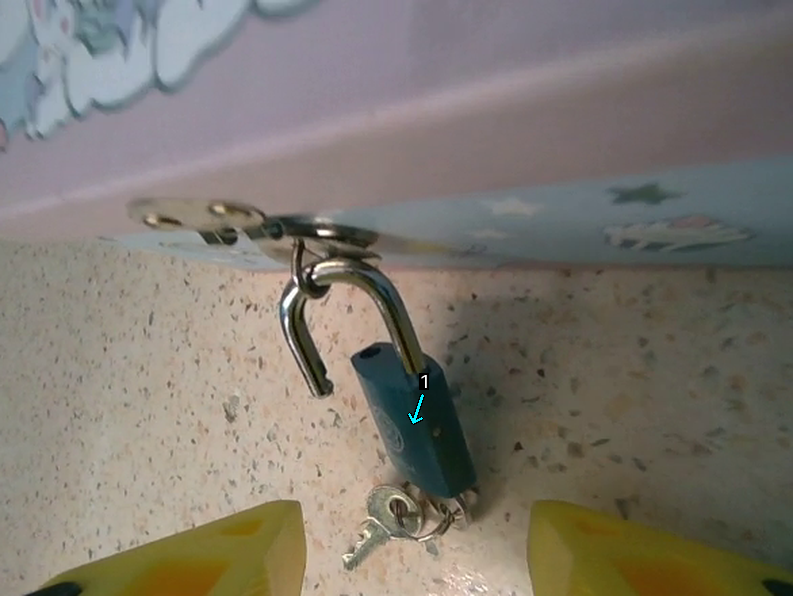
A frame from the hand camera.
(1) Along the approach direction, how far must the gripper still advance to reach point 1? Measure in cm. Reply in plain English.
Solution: Approximately 1.0 centimetres.
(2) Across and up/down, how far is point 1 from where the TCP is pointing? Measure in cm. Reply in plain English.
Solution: 0.0 centimetres to the left and 1.5 centimetres up, then it's aligned.
